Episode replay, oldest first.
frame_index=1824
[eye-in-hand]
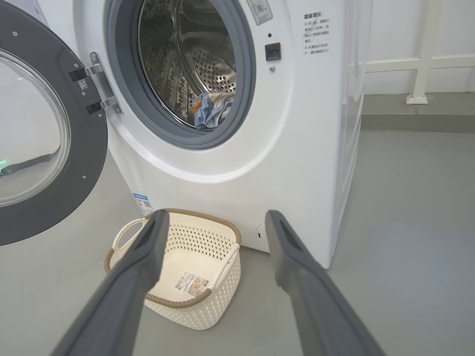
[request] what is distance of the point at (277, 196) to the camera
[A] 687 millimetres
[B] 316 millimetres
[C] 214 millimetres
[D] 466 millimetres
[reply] [D]
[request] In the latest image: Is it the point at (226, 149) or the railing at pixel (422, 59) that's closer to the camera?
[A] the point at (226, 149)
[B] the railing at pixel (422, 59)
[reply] [A]
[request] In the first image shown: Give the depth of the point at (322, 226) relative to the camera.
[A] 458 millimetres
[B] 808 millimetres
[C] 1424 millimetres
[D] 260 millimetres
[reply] [A]
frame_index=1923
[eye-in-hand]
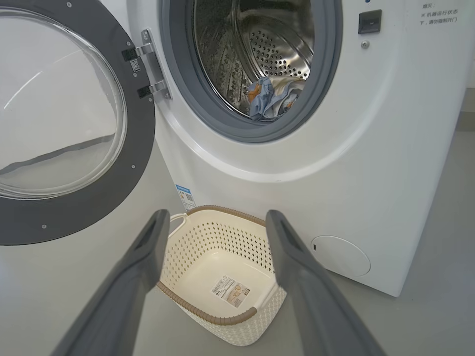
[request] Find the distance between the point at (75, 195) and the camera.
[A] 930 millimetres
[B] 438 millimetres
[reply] [B]
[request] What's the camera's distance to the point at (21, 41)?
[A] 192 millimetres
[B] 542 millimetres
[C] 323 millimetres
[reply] [C]
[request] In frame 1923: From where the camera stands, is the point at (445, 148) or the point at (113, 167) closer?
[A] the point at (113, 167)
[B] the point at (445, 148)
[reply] [B]
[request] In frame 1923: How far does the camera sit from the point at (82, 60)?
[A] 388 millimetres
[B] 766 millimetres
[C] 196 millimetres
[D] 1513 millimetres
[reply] [A]
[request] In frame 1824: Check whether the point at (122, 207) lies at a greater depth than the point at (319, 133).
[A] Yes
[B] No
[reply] [A]
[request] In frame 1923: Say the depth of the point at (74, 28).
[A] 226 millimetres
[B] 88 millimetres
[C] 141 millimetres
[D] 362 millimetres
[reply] [D]
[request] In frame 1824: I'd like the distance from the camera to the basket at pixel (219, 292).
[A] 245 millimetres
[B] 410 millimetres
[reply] [B]
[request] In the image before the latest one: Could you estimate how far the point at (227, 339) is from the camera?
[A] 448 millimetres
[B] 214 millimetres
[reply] [A]
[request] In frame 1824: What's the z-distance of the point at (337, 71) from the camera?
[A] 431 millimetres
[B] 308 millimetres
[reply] [B]
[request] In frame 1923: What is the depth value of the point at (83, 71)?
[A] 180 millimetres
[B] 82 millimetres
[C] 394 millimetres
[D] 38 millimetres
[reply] [C]
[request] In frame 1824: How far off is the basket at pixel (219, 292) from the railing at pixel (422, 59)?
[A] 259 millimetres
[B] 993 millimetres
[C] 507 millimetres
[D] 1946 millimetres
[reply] [B]
